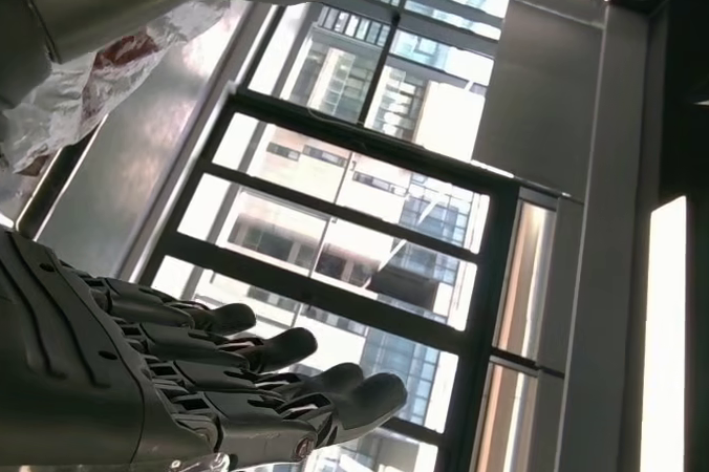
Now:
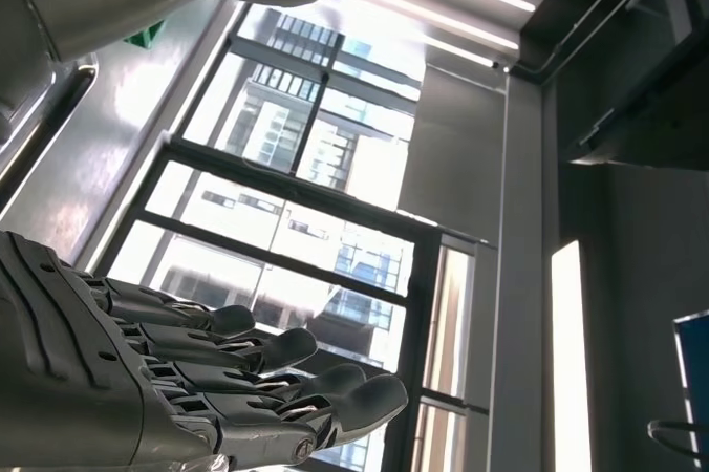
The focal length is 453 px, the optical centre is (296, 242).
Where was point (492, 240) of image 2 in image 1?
[577, 194]
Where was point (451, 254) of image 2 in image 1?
[529, 208]
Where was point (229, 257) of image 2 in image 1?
[294, 210]
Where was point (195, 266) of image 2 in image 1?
[261, 219]
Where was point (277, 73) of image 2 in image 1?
[344, 17]
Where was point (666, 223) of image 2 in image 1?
out of view
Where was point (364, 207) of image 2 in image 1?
[435, 158]
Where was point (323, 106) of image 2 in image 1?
[393, 50]
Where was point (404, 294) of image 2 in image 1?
[473, 249]
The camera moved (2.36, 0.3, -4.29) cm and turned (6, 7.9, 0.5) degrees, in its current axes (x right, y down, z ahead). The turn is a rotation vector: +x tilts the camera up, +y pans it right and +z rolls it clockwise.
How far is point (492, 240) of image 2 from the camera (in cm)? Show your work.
Same point in image 1: (577, 194)
Lens distortion: small
With the camera's turn undone = (577, 194) rotated by (-6, -7.9, -0.5) degrees = (495, 241)
Shift in x = 495 - 492 = 3 px, too small to triangulate
Estimated depth ≈ 405.0 cm
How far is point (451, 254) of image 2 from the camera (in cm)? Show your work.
Same point in image 1: (529, 208)
Lens distortion: small
With the camera's turn undone = (529, 208) rotated by (-6, -7.9, -0.5) degrees = (454, 255)
Shift in x = 454 - 451 = 3 px, too small to triangulate
Estimated depth ≈ 411.9 cm
